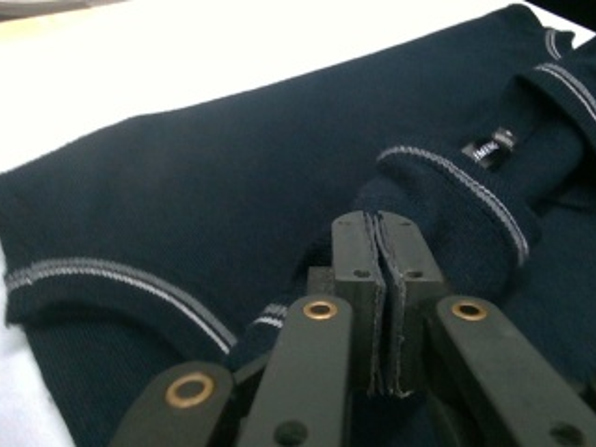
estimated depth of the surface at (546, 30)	39 cm.
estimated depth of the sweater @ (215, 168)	25 cm.
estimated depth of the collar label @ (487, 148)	24 cm.
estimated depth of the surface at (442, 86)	33 cm.
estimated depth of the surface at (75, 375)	17 cm.
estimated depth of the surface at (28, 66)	33 cm.
